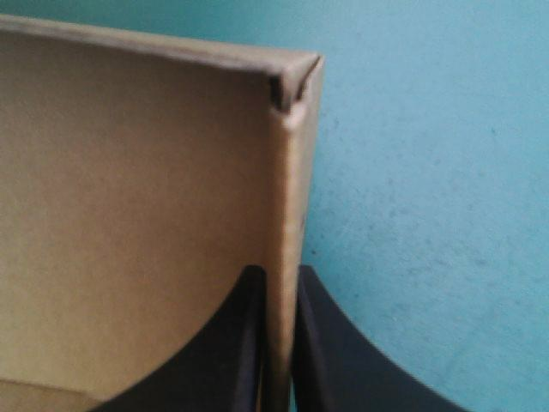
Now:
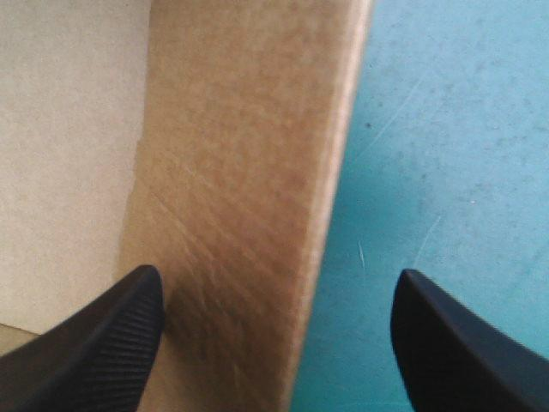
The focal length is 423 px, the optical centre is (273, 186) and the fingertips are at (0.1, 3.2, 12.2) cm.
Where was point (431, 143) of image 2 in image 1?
[361, 269]
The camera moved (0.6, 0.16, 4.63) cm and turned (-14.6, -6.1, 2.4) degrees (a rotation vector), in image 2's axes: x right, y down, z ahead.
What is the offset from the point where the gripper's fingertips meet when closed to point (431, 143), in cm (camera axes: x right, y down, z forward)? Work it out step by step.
Same point in image 1: (361, 269)
Lens distortion: small
Corrected for the turn = (361, 269) rotated by (14.6, 6.1, -2.4) degrees = (409, 156)
Disparity in x = 409 - 431 = -22 px
Pixels from centre = 409 - 273 = 136 px
Depth = (focal length * move right - pixels from centre * move ahead) / disparity = (423 * 0.6 - 136 * 4.63) / (-22) = (253.8 - 629.68) / (-22) = -375.88 / (-22) = 17.1 cm
Right of the camera = (x - centre x) * depth / focal length = (431 - 273) * 17.1 / 423 = 6.4 cm
Down from the camera = (y - centre y) * depth / focal length = (143 - 186) * 17.1 / 423 = -1.7 cm
From the fingertips = (right, down, depth) - fingertips = (6.4, -1.7, 17.1) - (0.1, 3.2, 12.2) = (6.3, -4.9, 4.9) cm
Between the fingers? no
